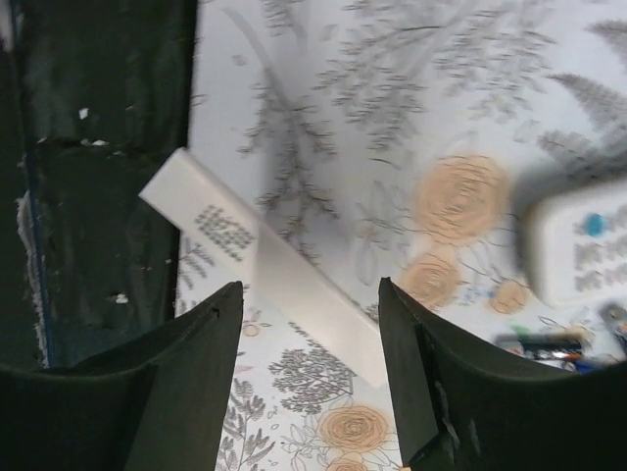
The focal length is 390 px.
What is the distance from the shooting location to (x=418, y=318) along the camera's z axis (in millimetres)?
103

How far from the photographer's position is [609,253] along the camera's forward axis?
5.70 inches

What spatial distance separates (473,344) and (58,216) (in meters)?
0.179

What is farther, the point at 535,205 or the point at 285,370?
the point at 285,370

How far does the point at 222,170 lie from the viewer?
158mm

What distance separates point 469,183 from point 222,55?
0.355ft

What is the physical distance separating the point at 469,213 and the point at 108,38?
157 mm

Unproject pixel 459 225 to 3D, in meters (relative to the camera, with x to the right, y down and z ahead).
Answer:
(0.063, -0.006, 0.166)

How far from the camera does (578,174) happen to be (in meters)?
0.154

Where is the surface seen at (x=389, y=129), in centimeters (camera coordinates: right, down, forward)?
(2.9, -4.3, 14.9)

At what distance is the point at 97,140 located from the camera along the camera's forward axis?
158mm

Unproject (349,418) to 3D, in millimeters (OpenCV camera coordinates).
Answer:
(20, 103, 220)

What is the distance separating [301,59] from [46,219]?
0.135 m

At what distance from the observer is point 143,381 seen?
63mm

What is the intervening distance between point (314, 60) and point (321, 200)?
5.4 centimetres

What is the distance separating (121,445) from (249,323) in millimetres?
132

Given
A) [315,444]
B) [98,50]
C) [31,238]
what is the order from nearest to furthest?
1. [98,50]
2. [31,238]
3. [315,444]

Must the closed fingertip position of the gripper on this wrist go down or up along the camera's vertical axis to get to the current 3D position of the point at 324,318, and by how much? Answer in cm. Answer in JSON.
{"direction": "down", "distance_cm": 1.9}

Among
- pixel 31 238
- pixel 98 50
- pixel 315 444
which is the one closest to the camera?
pixel 98 50

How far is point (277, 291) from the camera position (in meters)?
0.184

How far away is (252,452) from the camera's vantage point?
0.777ft

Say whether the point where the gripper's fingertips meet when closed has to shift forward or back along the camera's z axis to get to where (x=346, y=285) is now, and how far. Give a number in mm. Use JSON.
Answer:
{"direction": "forward", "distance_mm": 31}

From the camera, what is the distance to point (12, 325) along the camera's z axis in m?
0.198

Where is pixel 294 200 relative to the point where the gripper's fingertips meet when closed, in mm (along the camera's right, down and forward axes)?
(-7, -36, 14)

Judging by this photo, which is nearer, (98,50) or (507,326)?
(98,50)

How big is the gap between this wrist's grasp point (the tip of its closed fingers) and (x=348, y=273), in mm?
34

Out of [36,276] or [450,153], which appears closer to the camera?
[450,153]
